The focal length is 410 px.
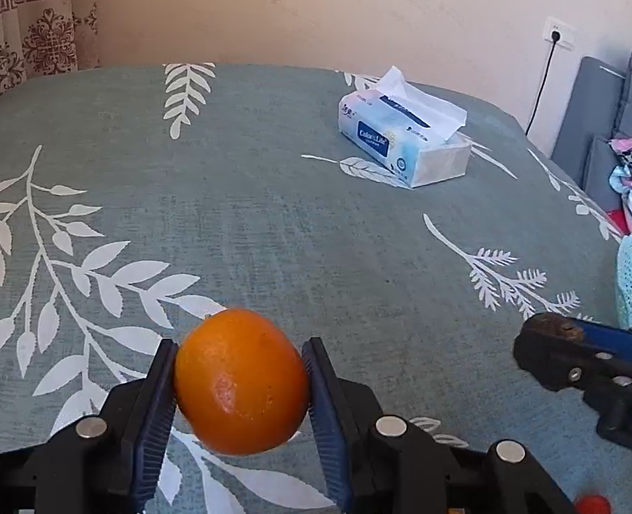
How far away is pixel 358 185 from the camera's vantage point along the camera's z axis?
14.55 inches

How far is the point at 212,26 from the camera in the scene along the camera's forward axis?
941 mm

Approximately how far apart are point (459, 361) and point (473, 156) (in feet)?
1.01

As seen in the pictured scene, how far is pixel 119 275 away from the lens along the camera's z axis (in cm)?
24.4

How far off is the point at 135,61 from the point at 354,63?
2.066ft

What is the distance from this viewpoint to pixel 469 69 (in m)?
1.19

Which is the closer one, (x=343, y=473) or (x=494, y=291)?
(x=343, y=473)

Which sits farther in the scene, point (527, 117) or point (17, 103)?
point (527, 117)

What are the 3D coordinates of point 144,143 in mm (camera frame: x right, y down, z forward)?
(-164, -112, 362)

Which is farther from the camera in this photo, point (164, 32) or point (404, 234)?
point (164, 32)

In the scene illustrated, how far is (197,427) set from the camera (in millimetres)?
98

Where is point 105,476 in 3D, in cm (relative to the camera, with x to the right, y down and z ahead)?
(-3.7, 4.2, 6.0)

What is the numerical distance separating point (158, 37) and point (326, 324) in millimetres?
1006

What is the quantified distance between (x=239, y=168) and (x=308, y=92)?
0.19 m

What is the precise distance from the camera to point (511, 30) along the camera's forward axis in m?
1.12

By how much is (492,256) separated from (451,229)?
0.147 feet

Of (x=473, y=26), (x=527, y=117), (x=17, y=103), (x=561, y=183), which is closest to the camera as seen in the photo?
(x=17, y=103)

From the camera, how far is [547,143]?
1471mm

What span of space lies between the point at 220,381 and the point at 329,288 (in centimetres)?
18.3

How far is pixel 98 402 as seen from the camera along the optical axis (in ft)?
0.59

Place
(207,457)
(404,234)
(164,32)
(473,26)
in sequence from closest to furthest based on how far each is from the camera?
(207,457)
(404,234)
(164,32)
(473,26)

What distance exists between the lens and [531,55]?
1197mm

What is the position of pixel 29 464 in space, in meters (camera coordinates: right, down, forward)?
(-0.055, 0.043, 0.059)
